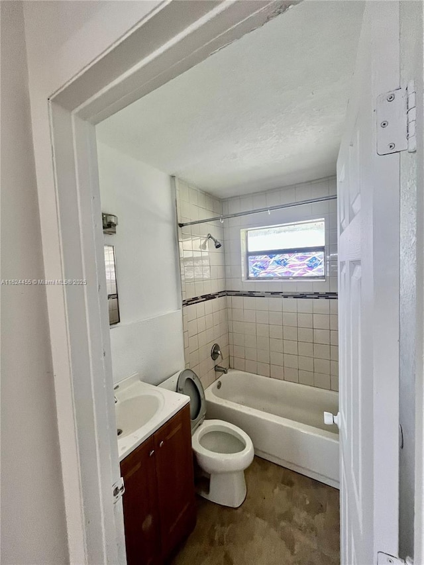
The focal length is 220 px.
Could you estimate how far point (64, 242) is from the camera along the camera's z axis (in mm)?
527

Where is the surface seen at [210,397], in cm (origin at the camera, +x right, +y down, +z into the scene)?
(-2, 107, 209)

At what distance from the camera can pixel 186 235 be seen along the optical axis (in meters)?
2.07

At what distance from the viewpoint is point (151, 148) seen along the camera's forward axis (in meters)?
1.48

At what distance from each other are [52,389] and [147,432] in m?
0.69

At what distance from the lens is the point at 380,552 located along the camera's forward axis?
15.4 inches

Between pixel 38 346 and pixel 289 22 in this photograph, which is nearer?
pixel 38 346

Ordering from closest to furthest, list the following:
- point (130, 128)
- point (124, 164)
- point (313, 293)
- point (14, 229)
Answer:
point (14, 229) < point (130, 128) < point (124, 164) < point (313, 293)

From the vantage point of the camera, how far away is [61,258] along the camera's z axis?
528 mm

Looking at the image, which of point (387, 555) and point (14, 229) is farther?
point (14, 229)

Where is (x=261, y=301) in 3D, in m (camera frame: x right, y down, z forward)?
(0.55, 0.21, 2.49)

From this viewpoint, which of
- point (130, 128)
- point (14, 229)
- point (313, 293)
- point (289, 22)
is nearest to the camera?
point (14, 229)

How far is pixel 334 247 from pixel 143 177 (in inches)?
70.2

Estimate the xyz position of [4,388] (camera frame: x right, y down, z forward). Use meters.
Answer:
(-0.46, 0.23, 0.49)

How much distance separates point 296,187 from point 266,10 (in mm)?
2109

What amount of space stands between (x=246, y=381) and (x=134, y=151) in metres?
2.45

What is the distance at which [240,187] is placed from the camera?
89.7 inches

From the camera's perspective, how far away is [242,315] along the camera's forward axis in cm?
261

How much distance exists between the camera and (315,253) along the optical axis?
2246mm

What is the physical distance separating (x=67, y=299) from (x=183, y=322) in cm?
149

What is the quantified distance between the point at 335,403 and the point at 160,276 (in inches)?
79.3

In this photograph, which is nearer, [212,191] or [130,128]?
[130,128]

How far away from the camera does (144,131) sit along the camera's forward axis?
1.29 metres
